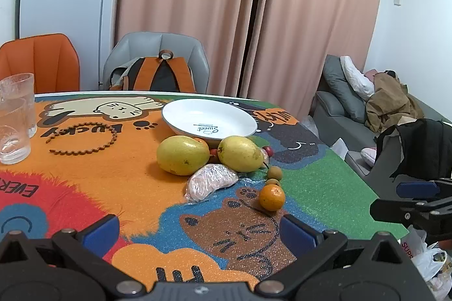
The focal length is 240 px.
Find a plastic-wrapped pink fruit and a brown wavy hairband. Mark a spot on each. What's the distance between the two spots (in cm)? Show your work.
Plastic-wrapped pink fruit: at (211, 181), depth ≈ 36.7 cm
Brown wavy hairband: at (86, 143), depth ≈ 43.1 cm
Gap in the image plane ≈ 24.5 cm
Depth gap = 43.1 - 36.7 = 6.4 cm
Distance = √(gap in the image plane² + depth gap²) = √(24.5² + 6.4²) = 25.3 cm
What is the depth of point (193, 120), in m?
0.558
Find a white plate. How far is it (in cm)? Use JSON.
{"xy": [210, 122], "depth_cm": 56.4}
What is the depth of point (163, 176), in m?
0.385
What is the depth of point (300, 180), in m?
0.432
